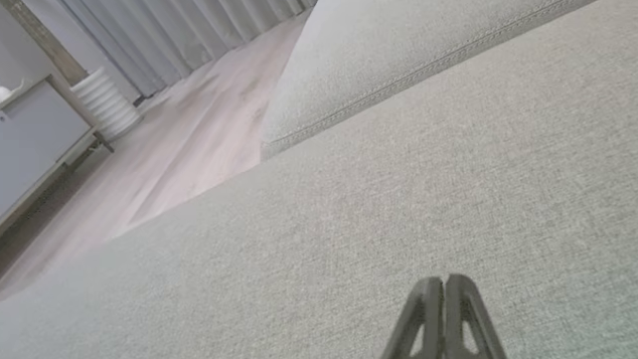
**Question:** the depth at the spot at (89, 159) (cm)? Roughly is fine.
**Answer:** I'd estimate 333 cm.

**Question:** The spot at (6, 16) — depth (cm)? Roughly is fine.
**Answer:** 343 cm from the camera.

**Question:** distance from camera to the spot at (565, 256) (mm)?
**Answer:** Looks like 163 mm.

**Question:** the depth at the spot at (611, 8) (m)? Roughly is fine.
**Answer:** Roughly 0.32 m.

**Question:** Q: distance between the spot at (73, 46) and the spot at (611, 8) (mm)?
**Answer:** About 3904 mm apart.

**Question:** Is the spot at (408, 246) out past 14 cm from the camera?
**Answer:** yes

